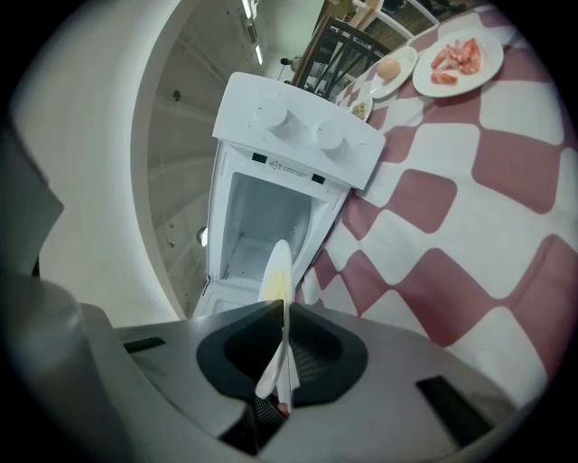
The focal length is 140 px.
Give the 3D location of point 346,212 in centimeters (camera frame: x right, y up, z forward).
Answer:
(11.9, 3.9, 25.5)

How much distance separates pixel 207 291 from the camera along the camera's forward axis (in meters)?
0.296

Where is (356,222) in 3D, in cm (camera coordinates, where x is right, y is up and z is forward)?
(12.2, 1.9, 22.1)

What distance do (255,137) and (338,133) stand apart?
4.21 inches

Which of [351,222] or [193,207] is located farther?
[193,207]

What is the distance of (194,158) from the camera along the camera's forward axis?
2828 millimetres

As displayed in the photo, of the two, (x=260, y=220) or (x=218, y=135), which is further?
(x=260, y=220)

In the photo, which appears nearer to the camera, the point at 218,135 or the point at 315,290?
the point at 218,135

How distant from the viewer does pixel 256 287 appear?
0.359m

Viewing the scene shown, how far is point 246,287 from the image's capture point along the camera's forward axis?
0.348m

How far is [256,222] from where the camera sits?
53.6cm

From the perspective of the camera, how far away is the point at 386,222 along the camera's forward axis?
0.159 metres

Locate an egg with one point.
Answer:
[390,68]

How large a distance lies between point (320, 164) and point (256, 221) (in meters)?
0.397

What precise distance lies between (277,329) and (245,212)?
1.536 ft

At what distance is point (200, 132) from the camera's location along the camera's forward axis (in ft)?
8.459

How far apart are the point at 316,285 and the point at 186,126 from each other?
3727 mm

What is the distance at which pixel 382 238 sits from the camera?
161 millimetres
